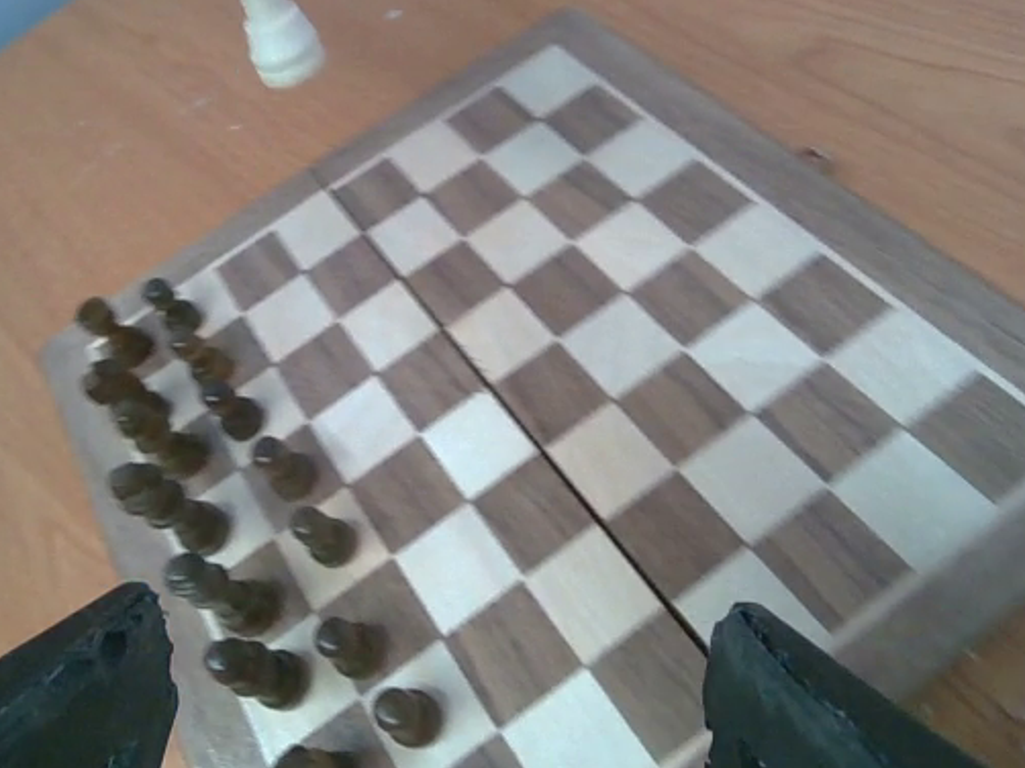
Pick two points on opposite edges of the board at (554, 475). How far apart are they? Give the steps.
Physical span ≈ 28.5 cm
Edge pixels: (181, 724), (912, 237)
Span in pixels = √((912 - 181)² + (724 - 237)²) = 878 px
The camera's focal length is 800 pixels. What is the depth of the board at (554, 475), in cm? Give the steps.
Depth = focal length × physical span / span in pixels = 800 × 28.5 / 878 = 26.0 cm
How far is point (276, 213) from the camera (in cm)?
34.5
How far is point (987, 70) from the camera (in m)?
0.322
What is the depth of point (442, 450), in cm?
26.9
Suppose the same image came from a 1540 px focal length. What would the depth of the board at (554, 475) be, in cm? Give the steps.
Depth = focal length × physical span / span in pixels = 1540 × 28.5 / 878 = 50.0 cm
